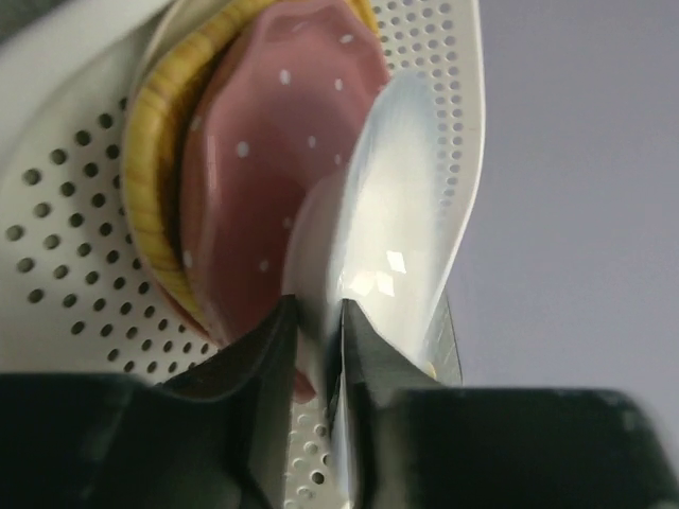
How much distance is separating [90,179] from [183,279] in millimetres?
57

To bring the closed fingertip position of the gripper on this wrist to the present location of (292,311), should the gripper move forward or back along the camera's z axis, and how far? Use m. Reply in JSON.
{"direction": "back", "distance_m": 0.022}

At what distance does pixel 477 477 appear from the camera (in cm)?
3.0

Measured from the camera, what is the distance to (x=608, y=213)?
425mm

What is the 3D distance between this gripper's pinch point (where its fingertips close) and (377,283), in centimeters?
7.9

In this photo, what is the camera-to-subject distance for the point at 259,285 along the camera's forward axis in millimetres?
184

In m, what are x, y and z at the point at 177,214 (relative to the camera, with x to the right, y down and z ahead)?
(-0.059, -0.016, 0.152)

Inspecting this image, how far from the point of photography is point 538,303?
22.54 inches

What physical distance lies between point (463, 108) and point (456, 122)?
12 mm

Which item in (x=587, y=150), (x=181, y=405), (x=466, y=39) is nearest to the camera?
(x=181, y=405)

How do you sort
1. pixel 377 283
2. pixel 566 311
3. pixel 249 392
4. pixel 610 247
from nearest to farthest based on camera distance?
1. pixel 249 392
2. pixel 377 283
3. pixel 610 247
4. pixel 566 311

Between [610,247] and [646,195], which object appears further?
[610,247]

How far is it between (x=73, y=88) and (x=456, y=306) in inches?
23.90

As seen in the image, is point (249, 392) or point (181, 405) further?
point (249, 392)

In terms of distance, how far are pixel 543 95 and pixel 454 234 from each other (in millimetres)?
165

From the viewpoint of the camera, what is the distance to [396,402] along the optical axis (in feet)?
0.113

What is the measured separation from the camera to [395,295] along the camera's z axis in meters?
0.243

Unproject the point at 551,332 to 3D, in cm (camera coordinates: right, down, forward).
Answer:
(31.0, 11.0, 60.0)

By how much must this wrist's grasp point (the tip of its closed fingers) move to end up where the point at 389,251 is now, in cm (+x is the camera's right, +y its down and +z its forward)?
(3.5, -2.1, 8.5)

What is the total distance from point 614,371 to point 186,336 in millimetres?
623

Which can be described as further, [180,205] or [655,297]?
[655,297]

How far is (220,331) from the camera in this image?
0.163 m

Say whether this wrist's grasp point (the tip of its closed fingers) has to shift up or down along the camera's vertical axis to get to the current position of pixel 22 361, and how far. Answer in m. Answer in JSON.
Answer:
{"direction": "down", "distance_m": 0.021}

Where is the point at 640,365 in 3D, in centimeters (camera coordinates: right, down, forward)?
(41.1, 14.7, 55.8)

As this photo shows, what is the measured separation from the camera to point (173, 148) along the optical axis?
0.476ft

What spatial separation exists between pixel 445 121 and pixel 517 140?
11.2 cm

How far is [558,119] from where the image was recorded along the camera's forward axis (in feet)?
1.253
